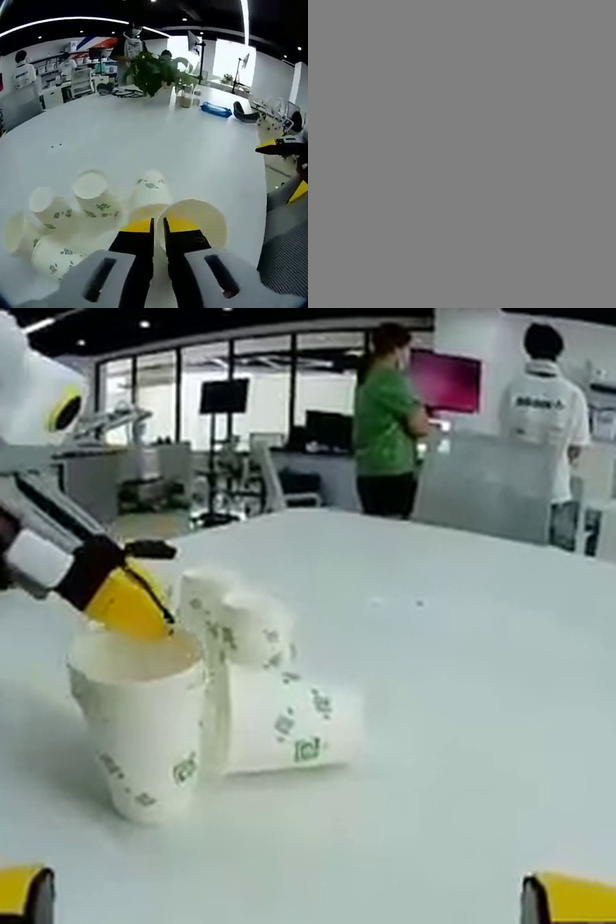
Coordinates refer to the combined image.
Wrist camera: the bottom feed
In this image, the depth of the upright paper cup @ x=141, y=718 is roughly 235 millimetres.
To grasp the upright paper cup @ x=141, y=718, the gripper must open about 58 millimetres.
